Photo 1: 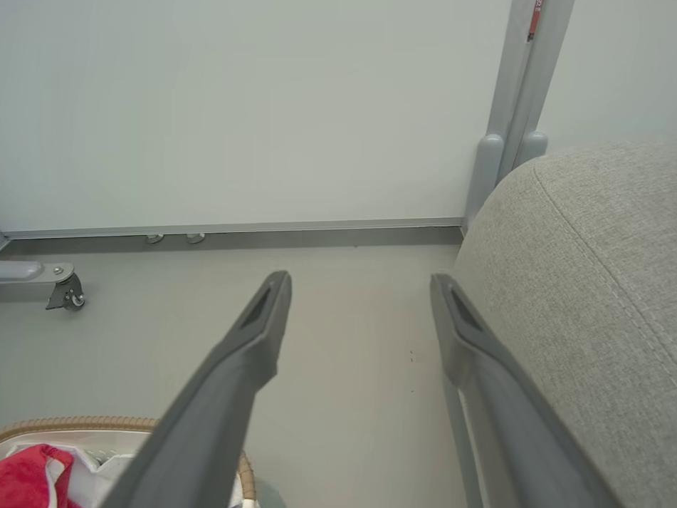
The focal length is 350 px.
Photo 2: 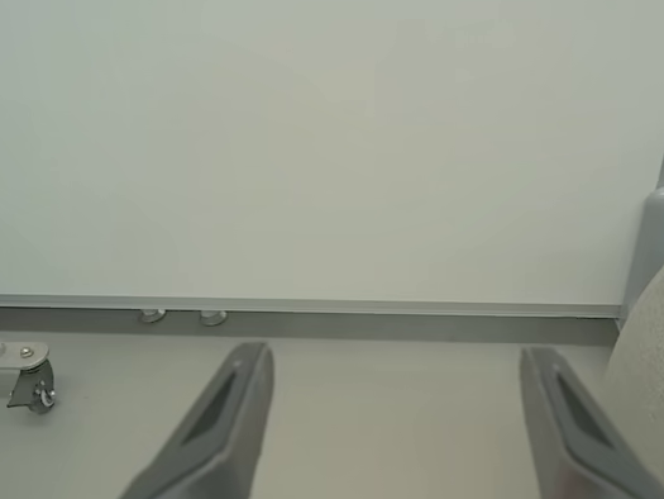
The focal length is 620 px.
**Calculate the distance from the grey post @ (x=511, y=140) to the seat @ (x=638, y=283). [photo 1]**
about 47.8 centimeters

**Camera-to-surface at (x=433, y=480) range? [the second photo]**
about 68.1 centimeters

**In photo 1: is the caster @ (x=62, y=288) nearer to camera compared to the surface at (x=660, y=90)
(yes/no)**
no

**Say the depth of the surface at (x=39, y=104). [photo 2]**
about 80.5 centimeters

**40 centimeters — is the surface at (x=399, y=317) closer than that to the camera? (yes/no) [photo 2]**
no

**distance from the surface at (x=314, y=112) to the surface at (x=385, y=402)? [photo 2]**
about 36.8 centimeters

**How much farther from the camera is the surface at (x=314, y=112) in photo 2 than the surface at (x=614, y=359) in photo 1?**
57.5 centimeters

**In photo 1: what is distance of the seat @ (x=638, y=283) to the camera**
about 18.5 centimeters

